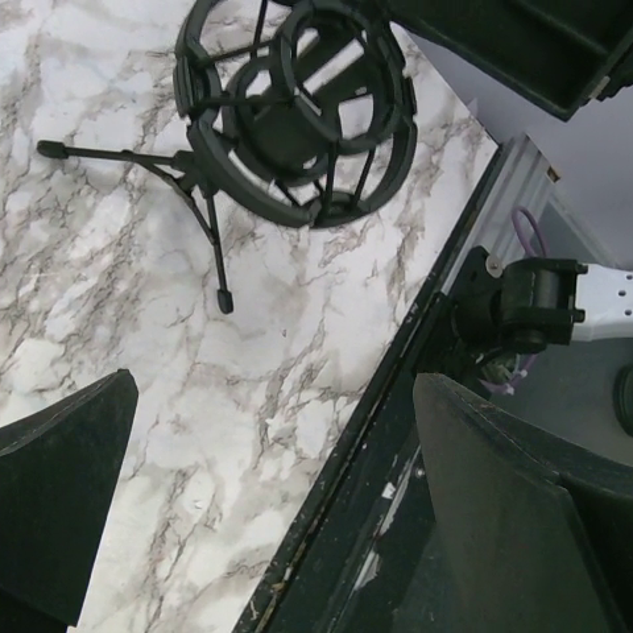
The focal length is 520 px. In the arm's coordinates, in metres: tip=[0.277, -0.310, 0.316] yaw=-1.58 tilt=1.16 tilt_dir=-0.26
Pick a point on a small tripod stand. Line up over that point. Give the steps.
Small tripod stand: pixel (54, 150)
Spot straight below the gripper: (103, 417)
Gap right in the picture: about -0.056 m
Gap up in the picture: about 0.203 m
Picture right, in the arm's axes = (cos(yaw), sin(yaw)) = (cos(-1.58), sin(-1.58)) = (-0.009, -1.000)
Picture up, in the arm's axes = (-sin(yaw), cos(yaw)) = (1.000, -0.009)
Move = gap right * picture right + gap up * picture up = -0.056 * (-0.009, -1.000) + 0.203 * (1.000, -0.009) = (0.204, 0.054) m
Goal = tip + move = (0.277, -0.310) + (0.204, 0.054) = (0.481, -0.256) m
Distance to move = sqrt(0.204^2 + 0.054^2) = 0.211 m
Lined up to begin with (within 0.02 m)? 0.211 >= 0.02, so no
